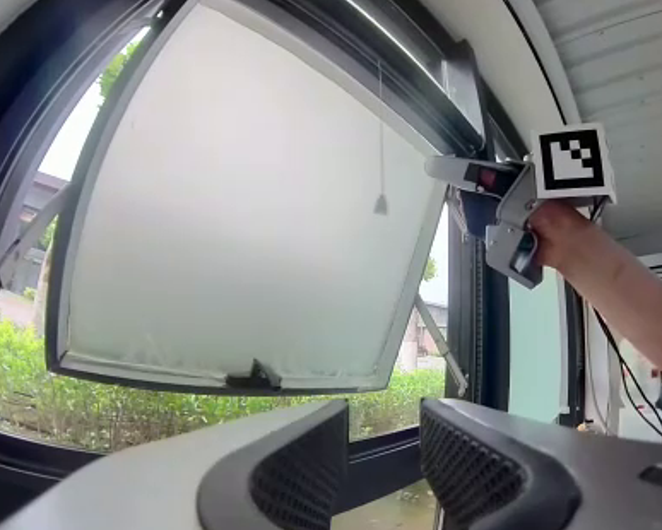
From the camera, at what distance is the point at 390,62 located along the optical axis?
492 mm

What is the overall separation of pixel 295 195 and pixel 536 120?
5.329 ft

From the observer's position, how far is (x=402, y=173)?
2.284 feet

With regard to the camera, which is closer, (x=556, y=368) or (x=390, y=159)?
(x=390, y=159)

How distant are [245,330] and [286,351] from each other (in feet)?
0.37

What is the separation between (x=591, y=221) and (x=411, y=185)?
581mm

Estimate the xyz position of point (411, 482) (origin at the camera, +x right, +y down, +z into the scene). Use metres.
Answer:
(0.119, 0.367, 0.335)

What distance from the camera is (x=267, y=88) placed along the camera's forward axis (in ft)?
1.61

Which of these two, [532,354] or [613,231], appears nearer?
[532,354]

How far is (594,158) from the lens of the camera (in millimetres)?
134

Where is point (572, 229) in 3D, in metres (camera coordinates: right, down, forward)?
(0.220, -0.036, 0.175)

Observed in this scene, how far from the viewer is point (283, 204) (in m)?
0.55

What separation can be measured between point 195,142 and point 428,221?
63.3 cm

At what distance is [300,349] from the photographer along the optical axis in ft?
2.03

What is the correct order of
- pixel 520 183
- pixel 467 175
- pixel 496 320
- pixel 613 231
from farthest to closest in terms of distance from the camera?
pixel 613 231, pixel 496 320, pixel 467 175, pixel 520 183

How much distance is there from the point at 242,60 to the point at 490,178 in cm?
53.2

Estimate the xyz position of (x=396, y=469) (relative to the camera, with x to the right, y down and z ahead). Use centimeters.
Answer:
(8.6, 31.0, 31.6)

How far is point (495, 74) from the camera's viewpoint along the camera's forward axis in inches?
39.53

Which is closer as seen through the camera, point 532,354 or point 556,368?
point 532,354

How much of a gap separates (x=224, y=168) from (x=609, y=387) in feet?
11.39

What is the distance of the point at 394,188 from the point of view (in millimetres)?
690

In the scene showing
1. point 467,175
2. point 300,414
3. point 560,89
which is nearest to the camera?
point 300,414

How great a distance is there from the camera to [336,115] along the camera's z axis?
574mm
